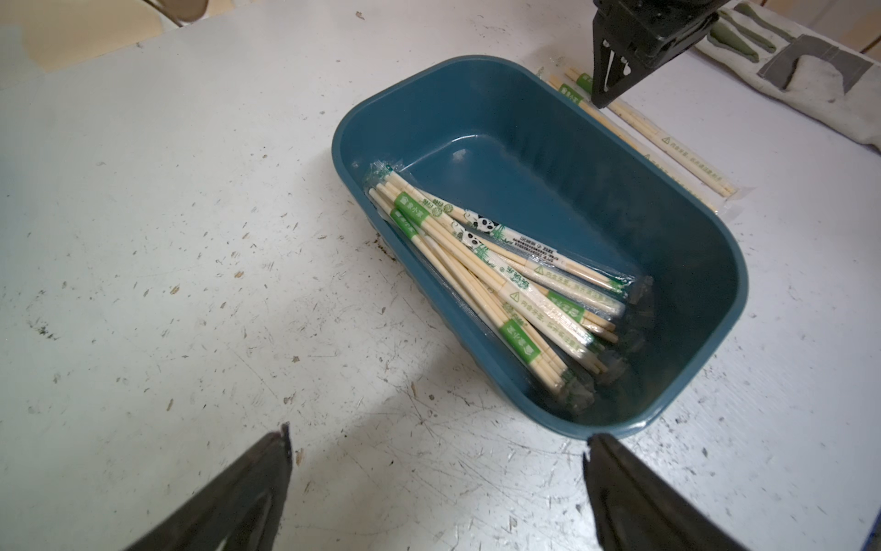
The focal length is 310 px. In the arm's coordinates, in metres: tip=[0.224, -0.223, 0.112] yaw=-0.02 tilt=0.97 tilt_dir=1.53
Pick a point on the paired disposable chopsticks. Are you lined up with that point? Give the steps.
Paired disposable chopsticks: at (490, 276)
Spot straight below the gripper: (435, 451)
Gap right in the image ≈ 0.040 m
Gap up in the image ≈ 0.105 m
Image right, in the arm's axes = (cos(yaw), sin(yaw)) = (cos(-0.02), sin(-0.02)) = (1.000, -0.020)
Image up, in the arm's axes = (-sin(yaw), cos(yaw)) = (0.020, 1.000)
Move = gap right × image right + gap up × image up = 0.040 × (1.000, -0.020) + 0.105 × (0.020, 1.000) = (0.042, 0.104) m
Target = tip + move = (0.224, -0.223) + (0.042, 0.104) = (0.266, -0.119) m
Distance to move = √(0.042² + 0.104²) = 0.112 m
Lined up (within 0.02 m)? 0.112 ≥ 0.02, so no
